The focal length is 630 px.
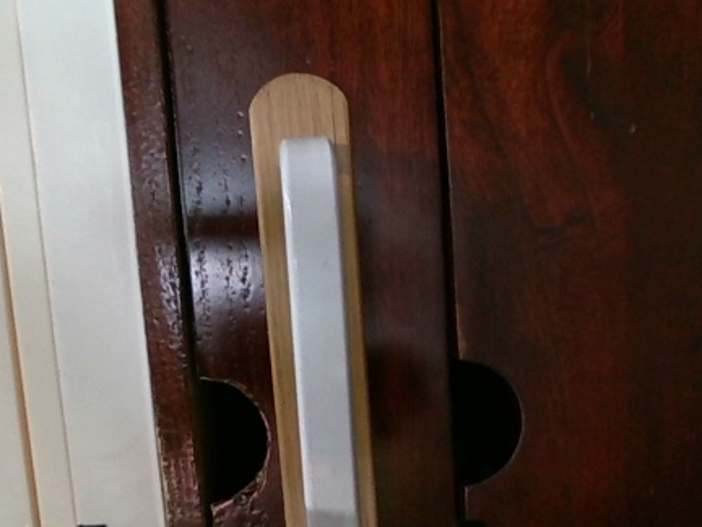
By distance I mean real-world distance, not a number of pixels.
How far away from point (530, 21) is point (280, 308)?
0.368 feet

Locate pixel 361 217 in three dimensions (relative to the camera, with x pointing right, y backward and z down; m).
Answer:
(0.003, -0.192, -0.014)

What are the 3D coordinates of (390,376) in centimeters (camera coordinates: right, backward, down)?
(1.2, -19.6, 3.5)

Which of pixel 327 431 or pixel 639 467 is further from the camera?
pixel 639 467

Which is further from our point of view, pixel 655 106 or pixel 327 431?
pixel 655 106

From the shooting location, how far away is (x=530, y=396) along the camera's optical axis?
200 mm

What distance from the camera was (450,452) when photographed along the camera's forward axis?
19.9 centimetres

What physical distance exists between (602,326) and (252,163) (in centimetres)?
11.9

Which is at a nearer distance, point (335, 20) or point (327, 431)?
point (327, 431)

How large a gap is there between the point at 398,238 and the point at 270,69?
0.063m

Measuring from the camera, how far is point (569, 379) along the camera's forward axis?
20.1cm

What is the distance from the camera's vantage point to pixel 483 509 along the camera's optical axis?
20.1 cm

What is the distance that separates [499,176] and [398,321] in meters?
0.053

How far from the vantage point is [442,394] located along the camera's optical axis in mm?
197

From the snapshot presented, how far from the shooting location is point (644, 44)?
19.5 centimetres

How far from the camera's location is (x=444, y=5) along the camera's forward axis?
19.0cm

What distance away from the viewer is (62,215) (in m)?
0.187

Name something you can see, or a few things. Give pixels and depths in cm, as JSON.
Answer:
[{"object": "white loop handle", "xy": [325, 425], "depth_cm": 16.4}]
